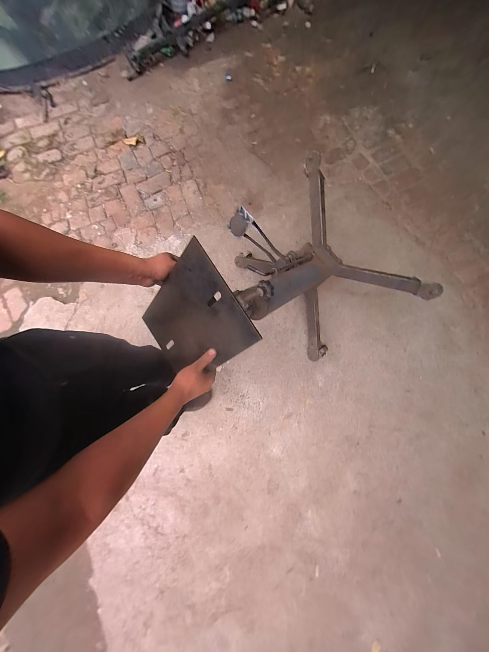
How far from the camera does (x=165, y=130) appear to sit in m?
1.72

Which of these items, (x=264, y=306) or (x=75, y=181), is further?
(x=75, y=181)

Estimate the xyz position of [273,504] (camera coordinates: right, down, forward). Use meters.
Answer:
(0.140, 0.869, 1.115)

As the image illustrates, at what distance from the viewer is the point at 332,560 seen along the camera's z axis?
103.2 cm

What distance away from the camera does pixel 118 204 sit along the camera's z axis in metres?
1.61

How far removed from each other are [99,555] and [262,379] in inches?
44.89

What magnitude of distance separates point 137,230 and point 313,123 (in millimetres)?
1417

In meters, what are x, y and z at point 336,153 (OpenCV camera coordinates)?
(0.630, -1.174, 1.560)

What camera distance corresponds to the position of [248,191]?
1.65m

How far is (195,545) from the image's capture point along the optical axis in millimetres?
1084

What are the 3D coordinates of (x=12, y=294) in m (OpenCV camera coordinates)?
(-1.490, -0.200, 1.469)

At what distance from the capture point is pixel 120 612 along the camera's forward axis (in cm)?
102.2

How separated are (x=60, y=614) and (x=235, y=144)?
9.290ft

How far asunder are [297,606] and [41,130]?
10.905ft

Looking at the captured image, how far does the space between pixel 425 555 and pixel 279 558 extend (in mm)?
645

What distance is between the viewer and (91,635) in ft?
3.31

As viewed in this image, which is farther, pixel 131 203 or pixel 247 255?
pixel 131 203

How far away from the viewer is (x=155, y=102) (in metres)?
1.77

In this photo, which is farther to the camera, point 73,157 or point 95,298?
point 73,157

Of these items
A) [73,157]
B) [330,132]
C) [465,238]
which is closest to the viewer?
[465,238]

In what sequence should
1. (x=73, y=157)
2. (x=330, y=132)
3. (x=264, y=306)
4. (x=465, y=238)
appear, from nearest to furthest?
(x=264, y=306)
(x=465, y=238)
(x=330, y=132)
(x=73, y=157)

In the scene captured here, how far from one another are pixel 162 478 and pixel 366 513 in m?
1.00

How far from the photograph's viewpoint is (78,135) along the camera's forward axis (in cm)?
174.9
